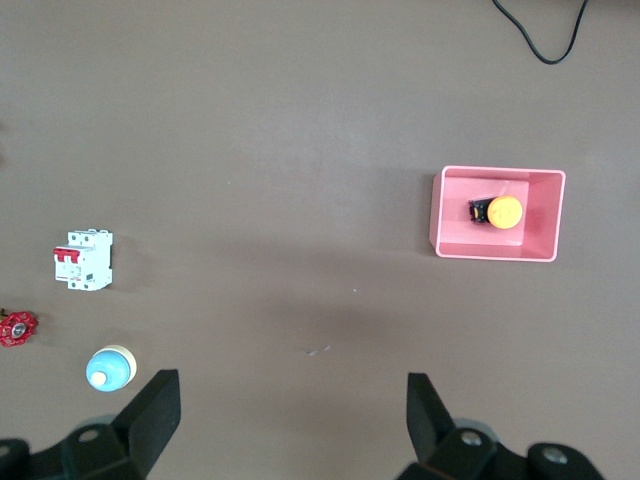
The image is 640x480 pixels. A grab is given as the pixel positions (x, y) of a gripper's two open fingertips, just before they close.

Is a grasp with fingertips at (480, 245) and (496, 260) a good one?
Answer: No

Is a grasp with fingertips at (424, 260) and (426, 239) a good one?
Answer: No

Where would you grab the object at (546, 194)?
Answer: [[499, 263], [502, 243]]

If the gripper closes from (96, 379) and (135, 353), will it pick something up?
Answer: Yes

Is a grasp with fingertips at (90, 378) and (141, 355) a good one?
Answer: Yes

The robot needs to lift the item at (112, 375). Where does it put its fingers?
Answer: [[96, 344], [133, 386]]

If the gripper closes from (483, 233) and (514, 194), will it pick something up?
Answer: Yes

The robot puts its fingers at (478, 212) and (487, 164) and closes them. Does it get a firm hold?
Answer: No

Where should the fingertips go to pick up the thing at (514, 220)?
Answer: [[491, 234], [500, 186]]

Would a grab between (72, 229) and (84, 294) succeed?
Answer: Yes

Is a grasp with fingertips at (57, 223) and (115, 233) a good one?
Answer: No

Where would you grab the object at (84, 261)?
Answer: [[82, 227], [82, 292]]

